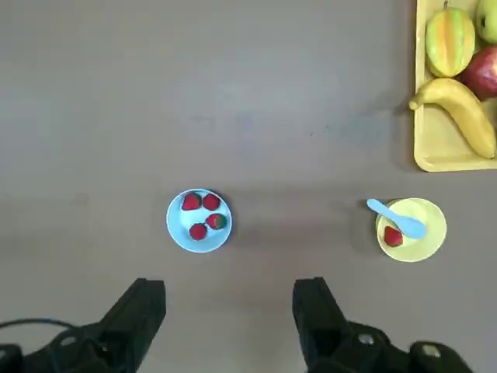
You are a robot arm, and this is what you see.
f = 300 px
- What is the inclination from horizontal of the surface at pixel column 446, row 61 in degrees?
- ~35°.
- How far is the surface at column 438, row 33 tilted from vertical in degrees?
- ~61°.
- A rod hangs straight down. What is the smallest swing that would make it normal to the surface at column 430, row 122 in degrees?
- ~1°.
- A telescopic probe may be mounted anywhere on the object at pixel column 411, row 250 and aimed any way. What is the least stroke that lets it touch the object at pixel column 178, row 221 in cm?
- ~26.1 cm.
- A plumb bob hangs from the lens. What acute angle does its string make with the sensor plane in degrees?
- ~80°.
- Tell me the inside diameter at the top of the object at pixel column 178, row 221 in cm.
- ~11.1 cm.
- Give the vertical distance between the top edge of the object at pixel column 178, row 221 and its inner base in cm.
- ~3.3 cm.
